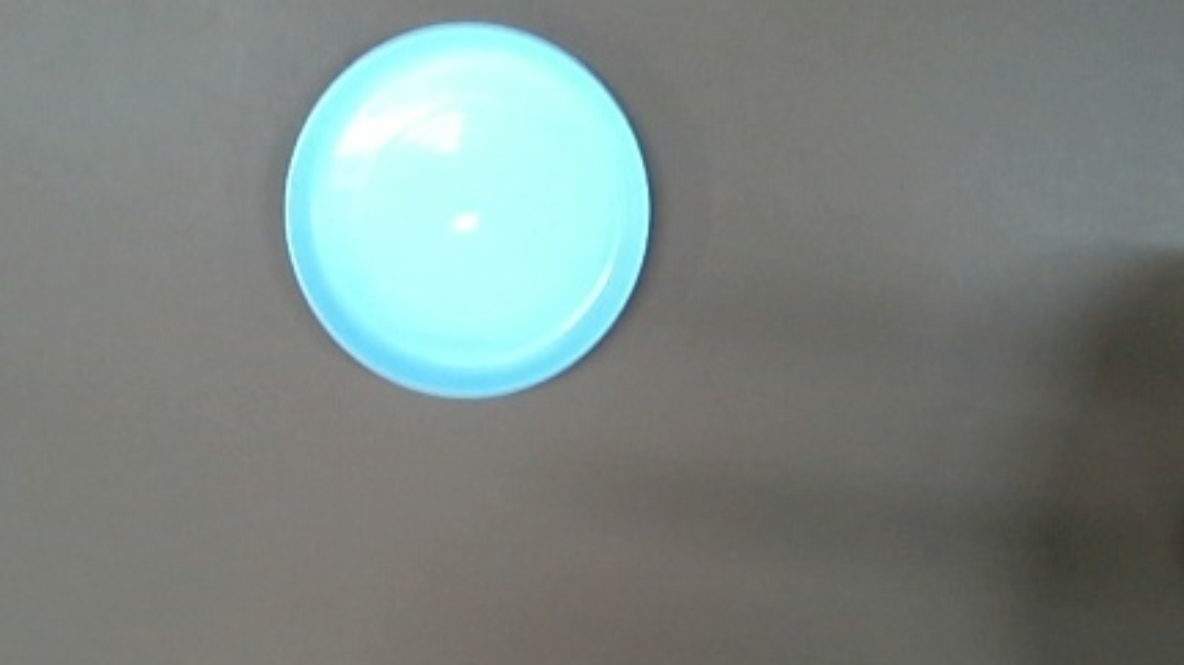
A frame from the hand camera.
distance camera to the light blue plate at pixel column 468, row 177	55 centimeters
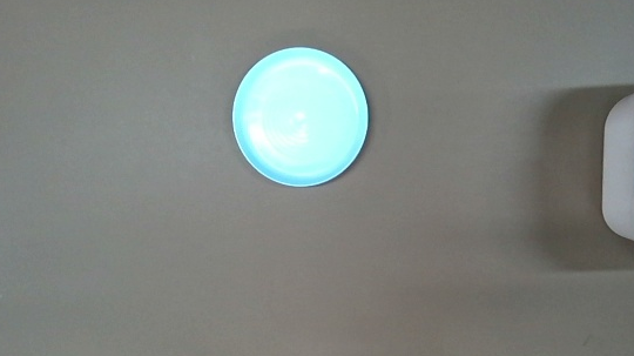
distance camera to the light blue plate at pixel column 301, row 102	63 centimeters
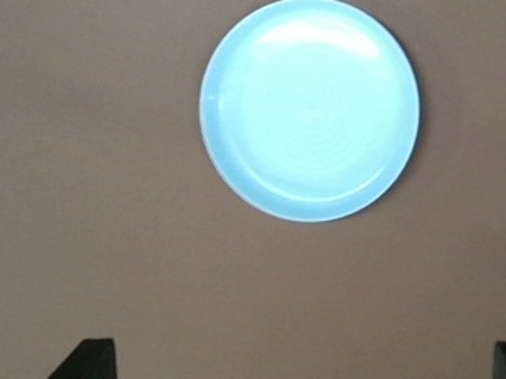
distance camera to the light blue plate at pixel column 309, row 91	54 centimeters
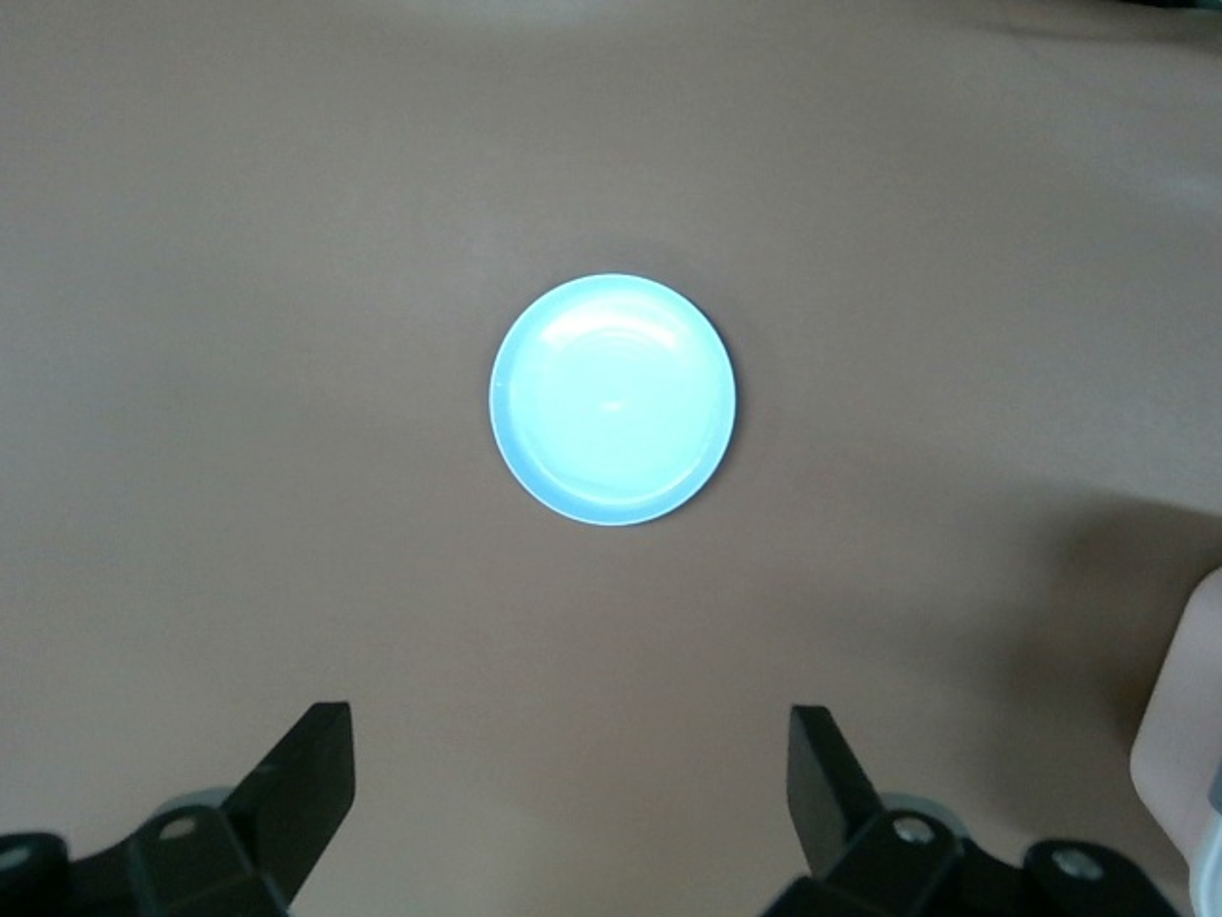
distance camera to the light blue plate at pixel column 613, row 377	56 centimeters
